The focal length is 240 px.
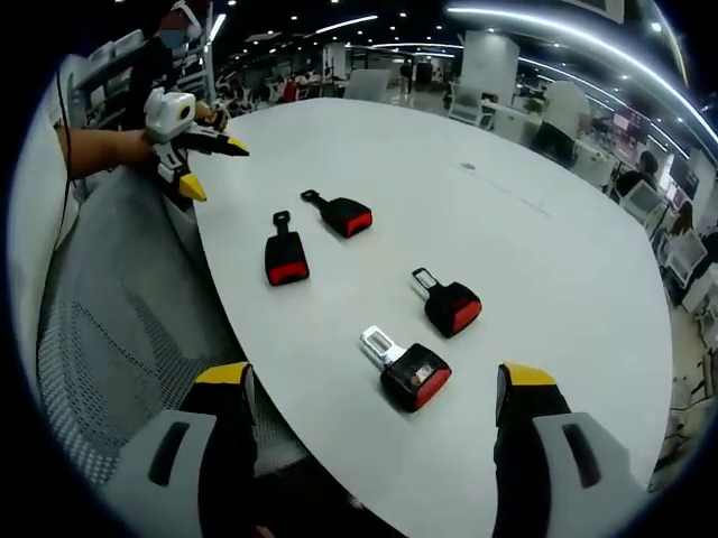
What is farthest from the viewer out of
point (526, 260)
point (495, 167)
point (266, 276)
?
point (495, 167)

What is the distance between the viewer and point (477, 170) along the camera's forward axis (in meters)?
0.586

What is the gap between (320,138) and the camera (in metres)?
0.658

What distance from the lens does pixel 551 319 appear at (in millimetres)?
255

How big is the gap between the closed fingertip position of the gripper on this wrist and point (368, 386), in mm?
90

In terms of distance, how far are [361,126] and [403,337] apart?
2.597 ft

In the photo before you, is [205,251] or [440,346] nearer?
[440,346]

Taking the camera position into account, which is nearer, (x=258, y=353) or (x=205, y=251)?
(x=258, y=353)

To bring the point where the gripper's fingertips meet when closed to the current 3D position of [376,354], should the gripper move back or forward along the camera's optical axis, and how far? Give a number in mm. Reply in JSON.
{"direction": "forward", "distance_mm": 101}

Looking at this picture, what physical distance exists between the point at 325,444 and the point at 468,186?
566mm

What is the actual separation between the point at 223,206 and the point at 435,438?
0.502 m

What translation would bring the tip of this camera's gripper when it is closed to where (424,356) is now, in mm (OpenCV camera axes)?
(48, 16, 72)

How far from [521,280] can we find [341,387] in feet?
0.952

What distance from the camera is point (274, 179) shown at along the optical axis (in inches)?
18.56

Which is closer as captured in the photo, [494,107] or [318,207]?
[318,207]

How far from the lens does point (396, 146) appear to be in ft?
2.101

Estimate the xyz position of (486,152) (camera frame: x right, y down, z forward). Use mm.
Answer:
(428, -418, 702)

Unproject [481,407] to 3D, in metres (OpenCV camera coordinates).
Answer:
(0.112, 0.134, 0.184)

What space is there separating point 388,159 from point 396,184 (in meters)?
0.137

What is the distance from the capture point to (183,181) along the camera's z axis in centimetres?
25.3

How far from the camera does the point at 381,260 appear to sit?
0.319 meters

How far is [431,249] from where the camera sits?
1.115ft

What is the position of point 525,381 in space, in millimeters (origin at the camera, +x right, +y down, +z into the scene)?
(70, 49, 79)

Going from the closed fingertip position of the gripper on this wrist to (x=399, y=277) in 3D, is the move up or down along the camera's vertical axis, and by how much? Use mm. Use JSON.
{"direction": "up", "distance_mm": 52}

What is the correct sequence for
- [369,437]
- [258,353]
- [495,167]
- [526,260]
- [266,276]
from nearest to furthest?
[369,437] → [258,353] → [266,276] → [526,260] → [495,167]

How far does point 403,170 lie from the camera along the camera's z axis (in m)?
0.533

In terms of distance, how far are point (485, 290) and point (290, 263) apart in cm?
25.0
